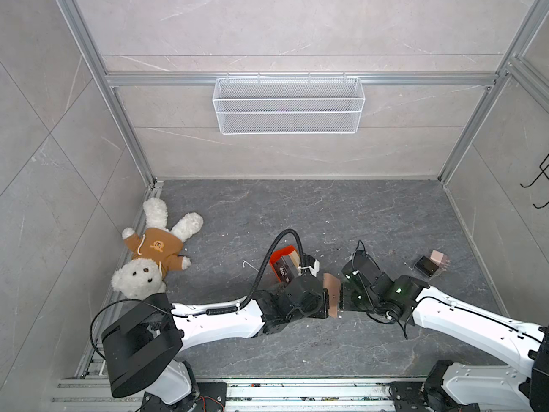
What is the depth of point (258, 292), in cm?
62.3
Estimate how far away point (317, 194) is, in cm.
118.7
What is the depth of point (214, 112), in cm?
89.5
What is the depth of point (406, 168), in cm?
124.3
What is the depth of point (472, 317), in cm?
49.5
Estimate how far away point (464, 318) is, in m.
0.50
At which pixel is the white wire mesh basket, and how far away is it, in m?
(326, 114), 1.004 m
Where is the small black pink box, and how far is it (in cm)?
(429, 266), 96.0 cm
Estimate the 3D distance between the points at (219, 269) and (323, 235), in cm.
36.4
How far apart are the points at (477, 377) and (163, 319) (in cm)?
57.1
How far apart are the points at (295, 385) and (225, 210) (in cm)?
61.3
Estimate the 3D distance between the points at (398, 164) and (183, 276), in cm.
89.8
